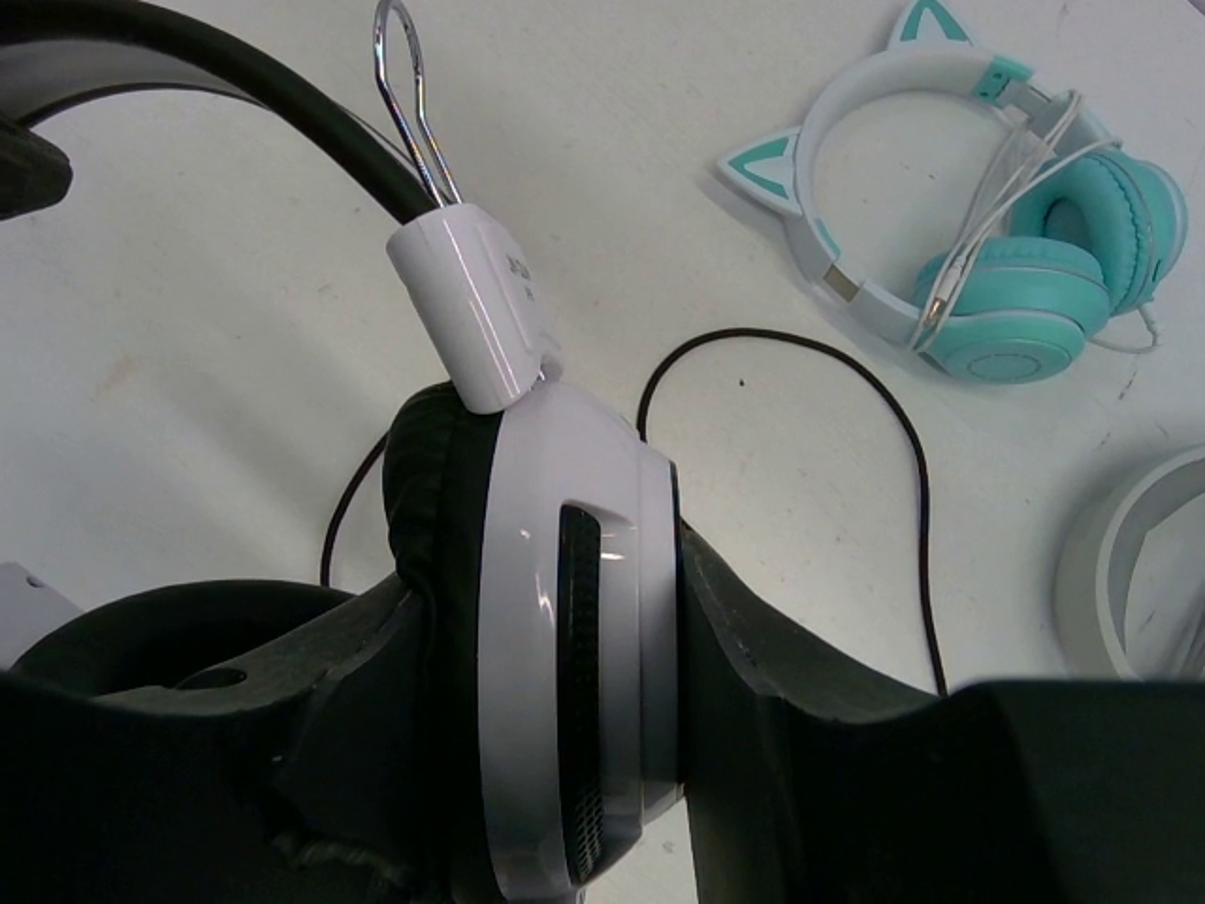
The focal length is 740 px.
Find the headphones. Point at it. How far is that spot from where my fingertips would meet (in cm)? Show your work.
Where the fingertips would meet: pixel (571, 545), depth ≈ 14.9 cm
Headphones: pixel (1006, 309), depth ≈ 34.4 cm
Ahead = object depth - fingertip depth = 34.4 - 14.9 = 19.5 cm
Right of the fingertips ≈ 19.6 cm
Down from the fingertips ≈ -8.9 cm
Distance = √(ahead² + right² + down²) = √(19.5² + 19.6² + (-8.9)²) = 29.0 cm
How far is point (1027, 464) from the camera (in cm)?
41.3
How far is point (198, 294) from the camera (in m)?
0.366
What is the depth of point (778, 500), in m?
0.393
